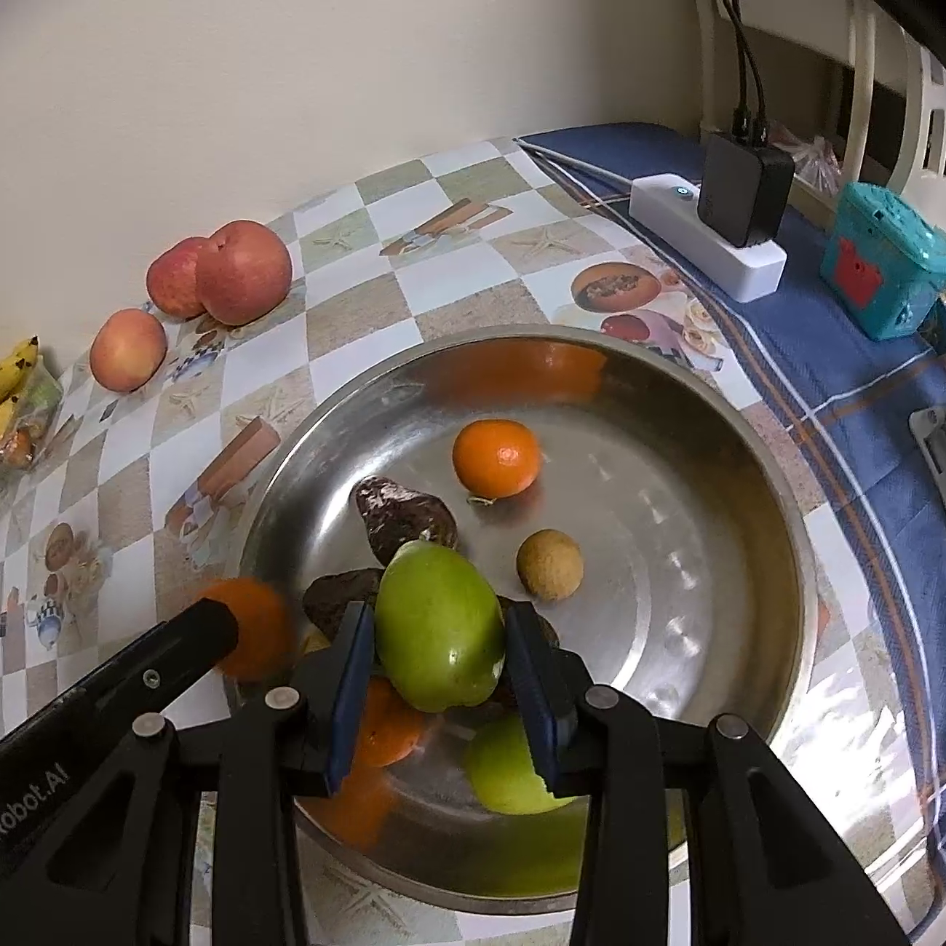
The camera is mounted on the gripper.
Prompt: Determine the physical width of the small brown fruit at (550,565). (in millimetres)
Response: 25mm, roughly.

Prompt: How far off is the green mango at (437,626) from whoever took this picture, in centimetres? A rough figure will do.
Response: It's about 11cm away.

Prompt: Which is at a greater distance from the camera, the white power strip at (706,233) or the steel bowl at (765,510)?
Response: The more distant is the white power strip.

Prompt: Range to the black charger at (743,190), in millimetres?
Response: I'd estimate 153mm.

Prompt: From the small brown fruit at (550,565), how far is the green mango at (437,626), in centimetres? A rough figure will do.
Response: Best guess: 6cm.

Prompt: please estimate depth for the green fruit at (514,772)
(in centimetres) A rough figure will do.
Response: The depth is 12cm.

